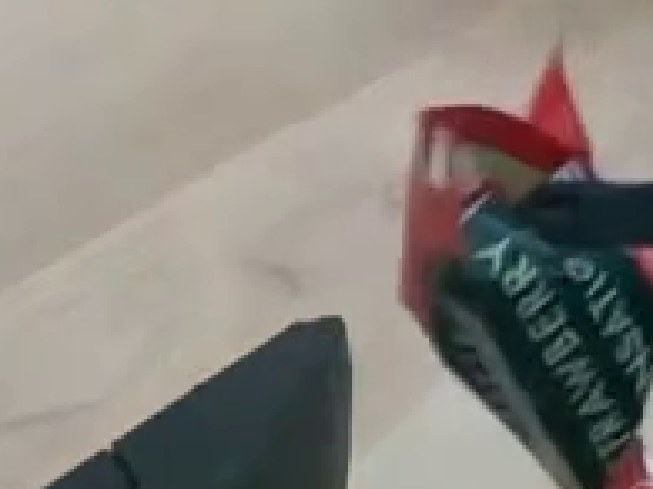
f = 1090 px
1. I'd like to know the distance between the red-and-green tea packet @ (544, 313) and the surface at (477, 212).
1.4 cm.
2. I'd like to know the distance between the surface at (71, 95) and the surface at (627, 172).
18.8 cm.
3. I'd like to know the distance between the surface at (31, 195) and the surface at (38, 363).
5.2 cm.
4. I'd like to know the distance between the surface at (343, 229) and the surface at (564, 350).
21.2 cm.
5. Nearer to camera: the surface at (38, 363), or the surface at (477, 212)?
The surface at (477, 212).
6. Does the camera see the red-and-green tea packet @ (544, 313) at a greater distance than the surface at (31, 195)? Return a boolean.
False
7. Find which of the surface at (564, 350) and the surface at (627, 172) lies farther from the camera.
The surface at (627, 172).
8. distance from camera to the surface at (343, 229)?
33.5 cm.
